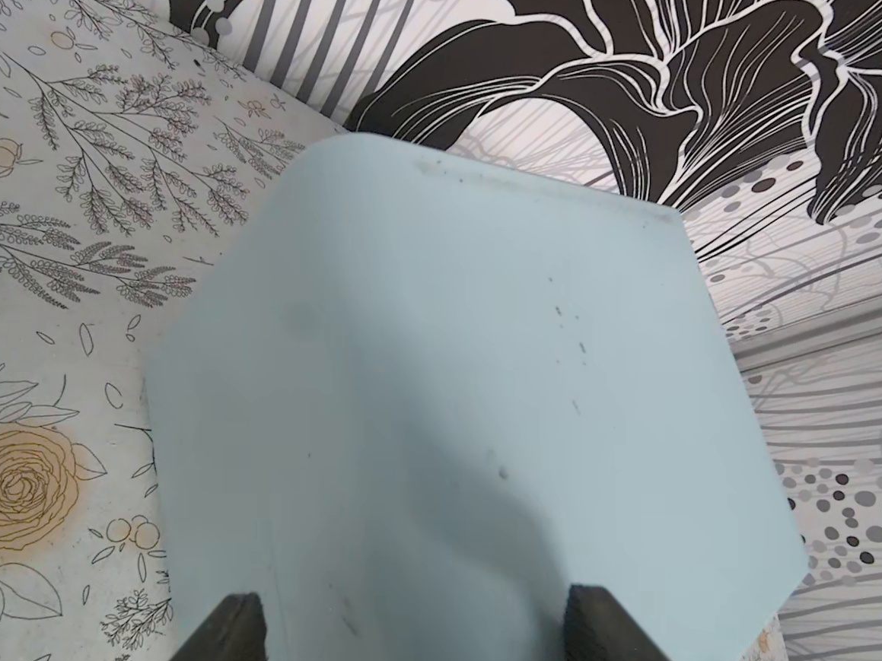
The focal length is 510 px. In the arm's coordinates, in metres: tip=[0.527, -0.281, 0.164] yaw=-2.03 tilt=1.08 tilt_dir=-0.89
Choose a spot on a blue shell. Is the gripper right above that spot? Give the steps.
Blue shell: pixel (456, 375)
Going straight down, the gripper lands at: (407, 610)
Offset right in the picture ~ -0.002 m
Offset up in the picture ~ 0.037 m
Picture right, in the arm's axes = (cos(yaw), sin(yaw)) = (cos(-2.03), sin(-2.03)) = (-0.443, -0.896)
Picture up, in the arm's axes = (-sin(yaw), cos(yaw)) = (0.896, -0.443)
Move = offset right * picture right + offset up * picture up = -0.002 * (-0.443, -0.896) + 0.037 * (0.896, -0.443) = (0.034, -0.015) m
Target = tip + move = (0.527, -0.281) + (0.034, -0.015) = (0.561, -0.296) m
Length of the move = sqrt(0.034**2 + (-0.015)**2) = 0.037 m
Lined up (within 0.02 m)? 0.037 >= 0.02, so no
